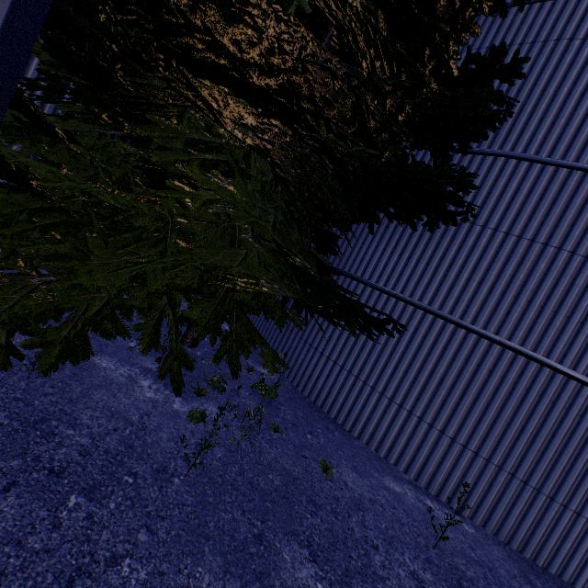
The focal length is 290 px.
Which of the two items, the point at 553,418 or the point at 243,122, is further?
the point at 553,418

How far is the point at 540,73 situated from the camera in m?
5.28

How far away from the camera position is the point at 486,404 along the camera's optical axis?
4824mm

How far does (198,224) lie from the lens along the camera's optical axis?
4105mm

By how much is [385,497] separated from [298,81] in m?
5.15

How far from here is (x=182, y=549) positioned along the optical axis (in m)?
2.23

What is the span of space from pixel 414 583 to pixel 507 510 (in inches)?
106

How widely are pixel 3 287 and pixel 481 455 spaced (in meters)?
6.83

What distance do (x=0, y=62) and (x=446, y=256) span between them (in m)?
5.88

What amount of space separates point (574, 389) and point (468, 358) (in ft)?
4.76

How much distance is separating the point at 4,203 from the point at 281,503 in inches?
225

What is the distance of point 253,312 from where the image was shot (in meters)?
5.27

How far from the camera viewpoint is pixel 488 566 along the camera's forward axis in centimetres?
382

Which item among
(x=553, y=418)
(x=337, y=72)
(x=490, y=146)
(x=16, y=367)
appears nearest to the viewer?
(x=337, y=72)

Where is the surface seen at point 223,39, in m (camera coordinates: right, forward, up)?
(-0.53, 2.23, 1.93)

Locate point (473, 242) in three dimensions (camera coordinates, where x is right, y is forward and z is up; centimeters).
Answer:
(324, 530, 94)

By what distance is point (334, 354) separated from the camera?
628 cm

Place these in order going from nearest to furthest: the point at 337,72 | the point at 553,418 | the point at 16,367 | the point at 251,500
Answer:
1. the point at 337,72
2. the point at 251,500
3. the point at 16,367
4. the point at 553,418

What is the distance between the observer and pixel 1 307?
281 centimetres

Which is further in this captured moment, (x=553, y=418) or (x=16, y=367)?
(x=553, y=418)

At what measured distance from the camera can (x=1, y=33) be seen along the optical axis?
1374 millimetres

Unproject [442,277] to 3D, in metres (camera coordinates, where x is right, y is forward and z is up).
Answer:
(2.74, 5.43, 0.30)

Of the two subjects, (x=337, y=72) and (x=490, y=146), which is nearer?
(x=337, y=72)
